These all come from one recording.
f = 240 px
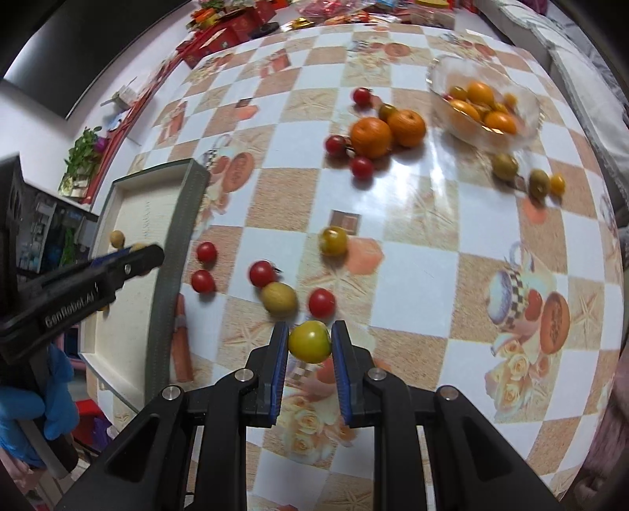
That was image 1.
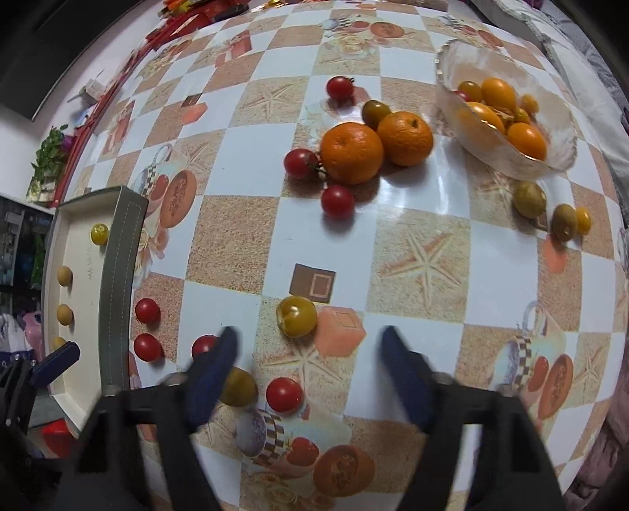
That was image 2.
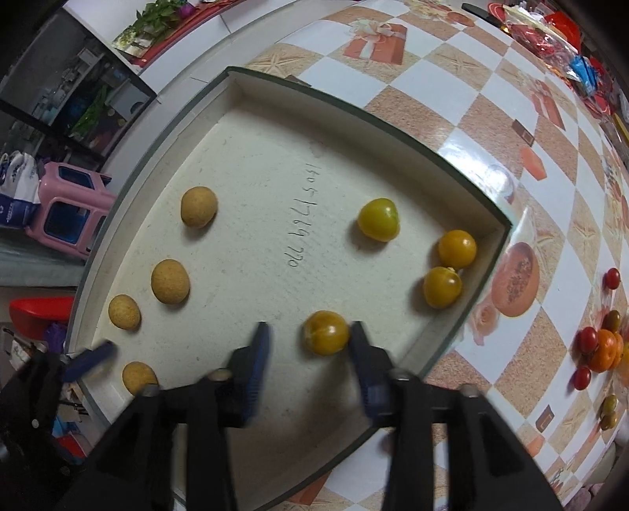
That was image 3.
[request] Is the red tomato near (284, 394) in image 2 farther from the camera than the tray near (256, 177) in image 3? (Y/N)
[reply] N
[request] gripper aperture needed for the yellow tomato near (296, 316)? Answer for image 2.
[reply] approx. 22mm
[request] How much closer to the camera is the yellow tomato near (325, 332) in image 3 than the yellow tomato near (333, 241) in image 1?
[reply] 64mm
